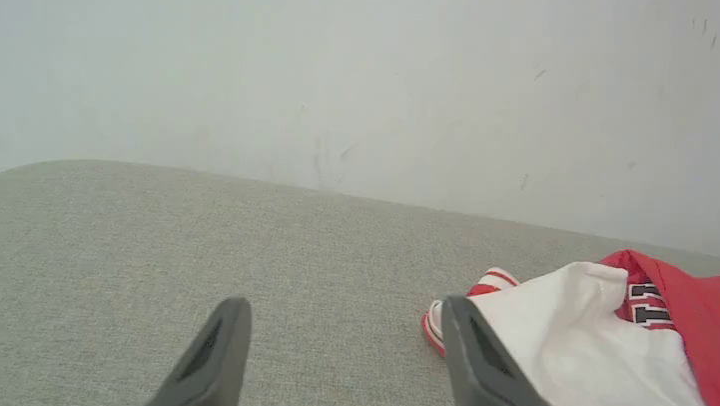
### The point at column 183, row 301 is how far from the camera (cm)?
The point at column 183, row 301 lies at roughly 28.0 cm from the camera.

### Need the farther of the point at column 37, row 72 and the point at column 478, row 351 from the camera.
Between the point at column 37, row 72 and the point at column 478, row 351, the more distant from the lens is the point at column 37, row 72.

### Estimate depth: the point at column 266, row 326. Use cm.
The camera sees the point at column 266, row 326 at a depth of 26.9 cm.

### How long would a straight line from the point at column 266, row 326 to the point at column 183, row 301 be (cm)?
The point at column 266, row 326 and the point at column 183, row 301 sit about 5.2 cm from each other.

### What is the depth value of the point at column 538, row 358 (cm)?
The picture puts the point at column 538, row 358 at a depth of 23.5 cm.

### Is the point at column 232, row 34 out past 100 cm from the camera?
no

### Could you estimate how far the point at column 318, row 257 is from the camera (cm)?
The distance from the camera to the point at column 318, row 257 is 34.2 cm.

